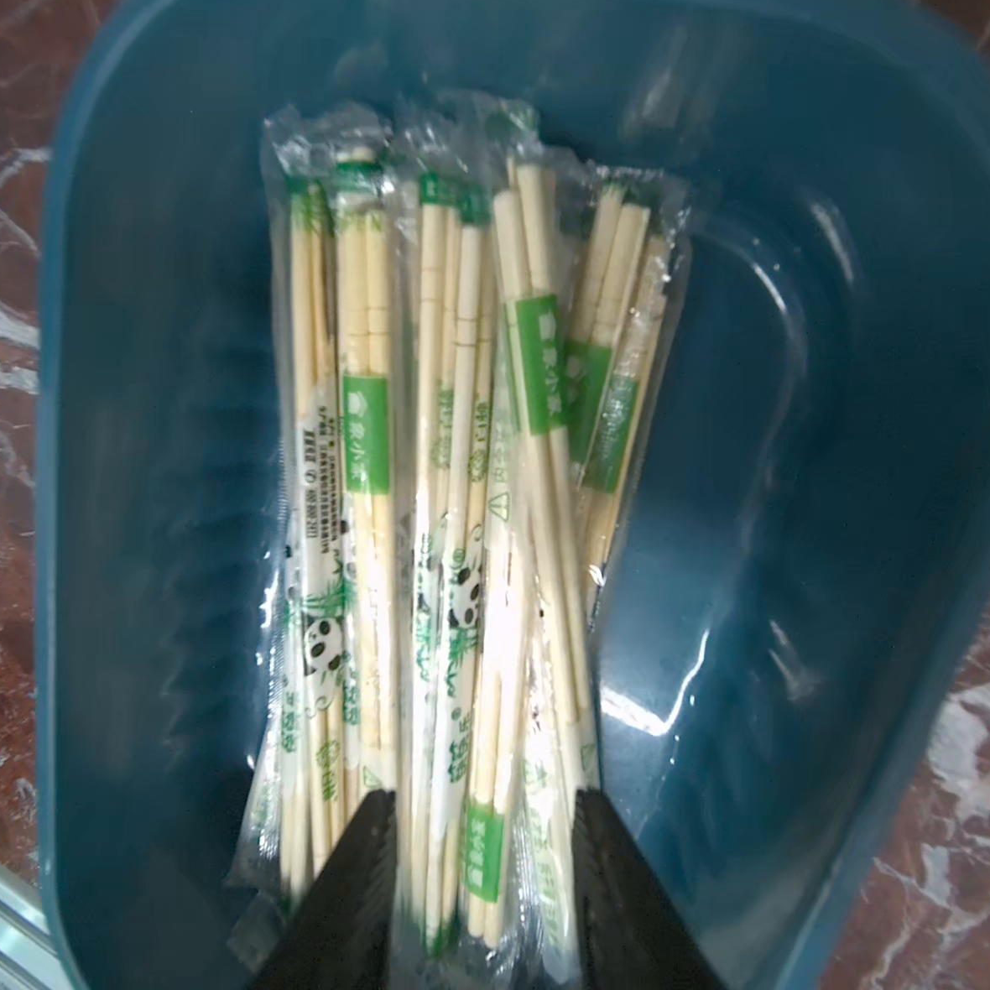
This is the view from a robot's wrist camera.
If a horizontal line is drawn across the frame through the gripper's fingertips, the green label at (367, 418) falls above it.
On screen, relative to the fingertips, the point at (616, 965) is lower.
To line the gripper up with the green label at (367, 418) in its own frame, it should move 2.9 centimeters to the left and 4.1 centimeters up.
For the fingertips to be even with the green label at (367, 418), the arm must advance 6.6 centimeters.
